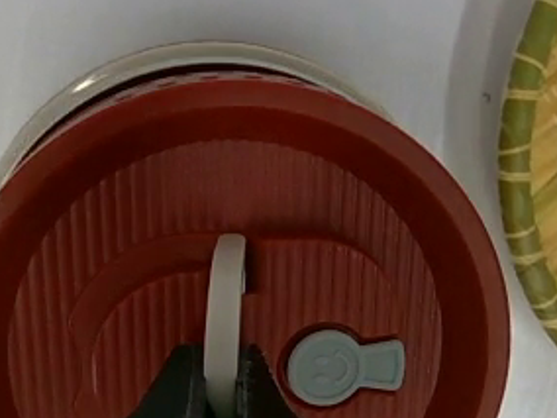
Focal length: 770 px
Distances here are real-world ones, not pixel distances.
[INFO] line length the spot at pixel (122,53) to the spot at pixel (134,187): 3 inches
[INFO] real distance the spot at pixel (122,28) to the spot at pixel (83,210): 3 inches
[INFO] the spot at pixel (126,65) to the spot at pixel (124,99) straight line: 3 inches
[INFO] the spot at pixel (83,210) depth: 6 inches
[INFO] depth reading for the spot at pixel (134,187): 6 inches
[INFO] more distant of the spot at pixel (124,99) / the spot at pixel (122,28): The spot at pixel (122,28)
